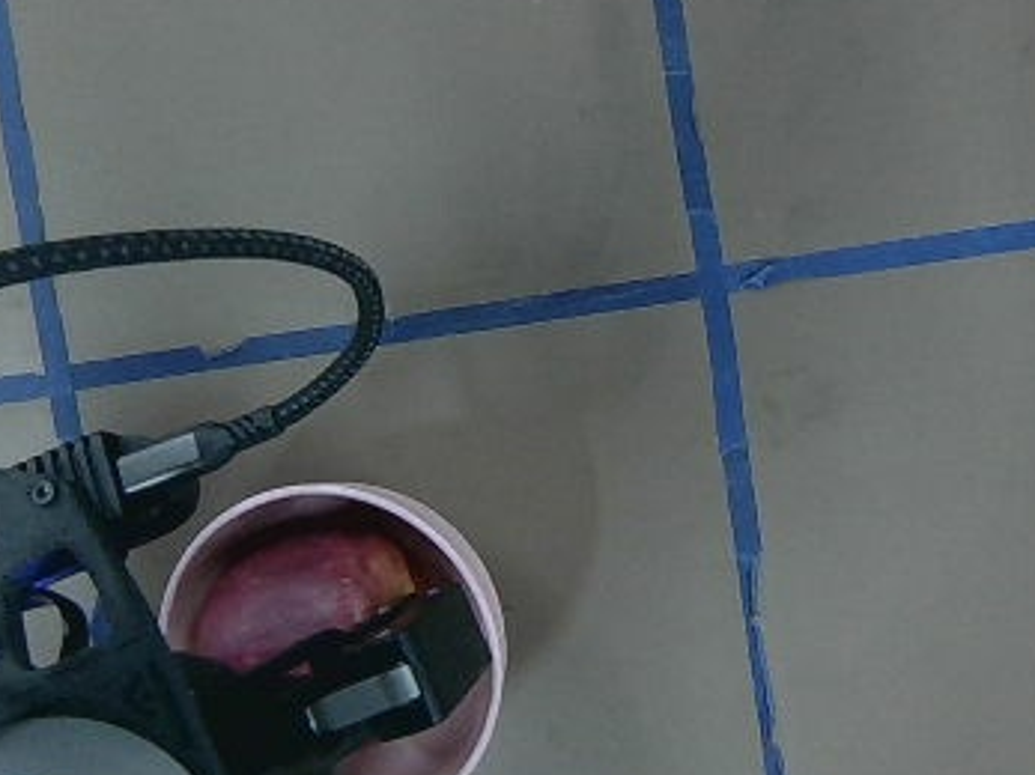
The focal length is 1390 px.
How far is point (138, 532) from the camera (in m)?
0.35
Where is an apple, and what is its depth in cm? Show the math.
Position in the image: (311, 579)
Endpoints: (194, 629), (400, 549)
Apparent size = sqrt((400 - 194)^2 + (629 - 549)^2) = 221 px
Actual size: about 7.2 cm
Distance = focal length * actual size / apparent size = 1390 * 7.2 / 221 = 45.3 cm
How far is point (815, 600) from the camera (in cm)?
51.3
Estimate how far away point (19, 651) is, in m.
0.30
